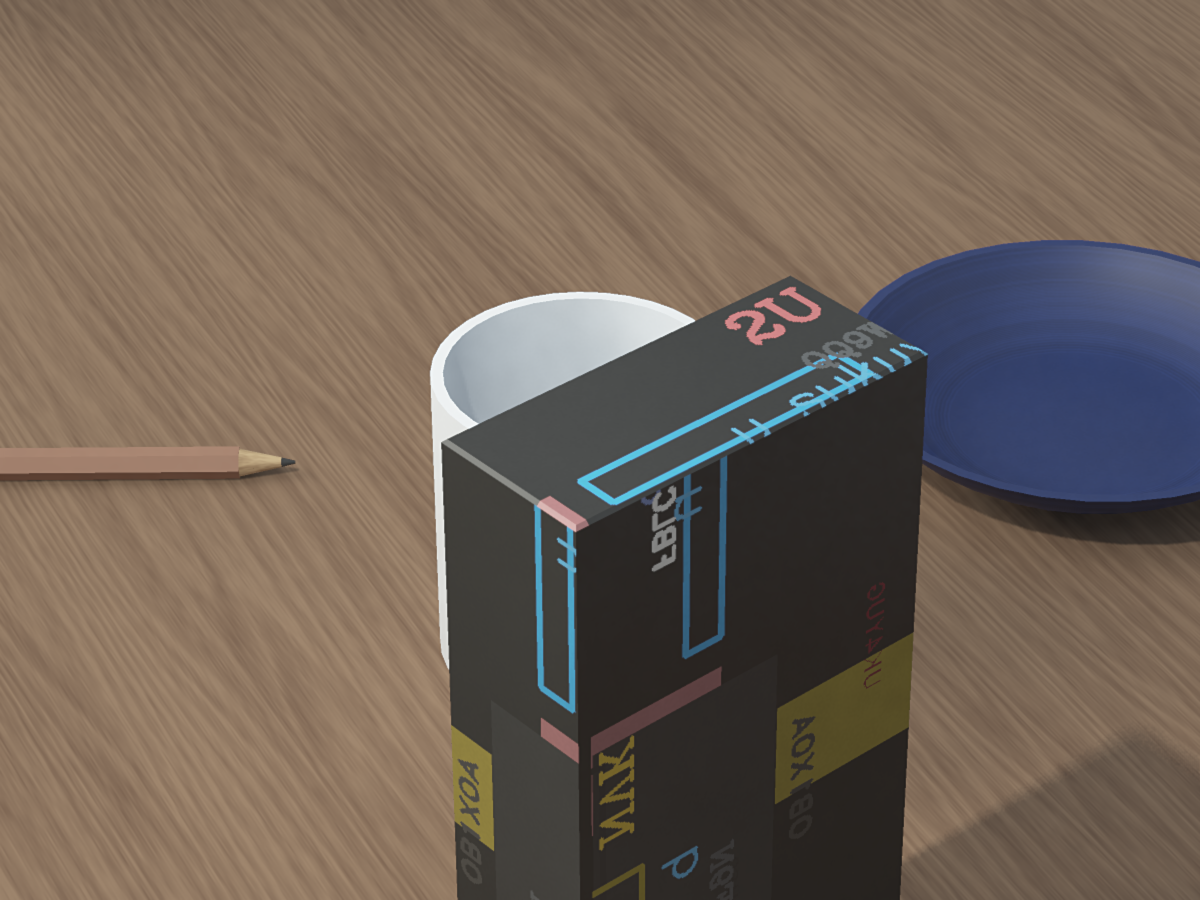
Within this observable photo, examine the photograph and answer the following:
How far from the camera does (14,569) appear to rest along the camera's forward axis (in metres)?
0.977

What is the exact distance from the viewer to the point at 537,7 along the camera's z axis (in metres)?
1.238

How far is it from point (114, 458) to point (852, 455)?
0.328 m

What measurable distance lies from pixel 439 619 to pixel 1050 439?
183mm

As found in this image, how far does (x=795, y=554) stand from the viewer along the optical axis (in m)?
0.733

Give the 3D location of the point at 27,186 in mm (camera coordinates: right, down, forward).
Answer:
(-175, -80, 1142)

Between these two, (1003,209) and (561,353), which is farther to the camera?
(1003,209)

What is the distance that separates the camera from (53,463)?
100.6 centimetres

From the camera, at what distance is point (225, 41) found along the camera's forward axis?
1220 mm

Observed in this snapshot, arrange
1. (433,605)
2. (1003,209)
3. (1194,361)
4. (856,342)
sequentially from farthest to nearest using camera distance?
1. (1003,209)
2. (1194,361)
3. (433,605)
4. (856,342)

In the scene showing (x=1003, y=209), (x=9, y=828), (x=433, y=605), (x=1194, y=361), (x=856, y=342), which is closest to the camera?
(x=856, y=342)

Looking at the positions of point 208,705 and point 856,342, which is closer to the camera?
point 856,342

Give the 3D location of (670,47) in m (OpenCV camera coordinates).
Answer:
(0.023, -0.130, 1.214)

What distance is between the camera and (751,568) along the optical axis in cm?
72.6

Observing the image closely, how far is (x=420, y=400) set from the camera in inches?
41.06

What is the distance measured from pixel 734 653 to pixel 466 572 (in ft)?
0.184

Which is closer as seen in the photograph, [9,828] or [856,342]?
[856,342]

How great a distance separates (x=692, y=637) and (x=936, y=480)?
297 millimetres

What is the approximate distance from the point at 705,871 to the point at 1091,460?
0.286 metres

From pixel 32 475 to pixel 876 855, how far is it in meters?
0.308

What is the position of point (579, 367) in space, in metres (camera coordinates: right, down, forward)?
(-0.005, -0.021, 0.946)

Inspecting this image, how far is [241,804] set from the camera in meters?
0.897

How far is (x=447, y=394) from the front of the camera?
899 mm
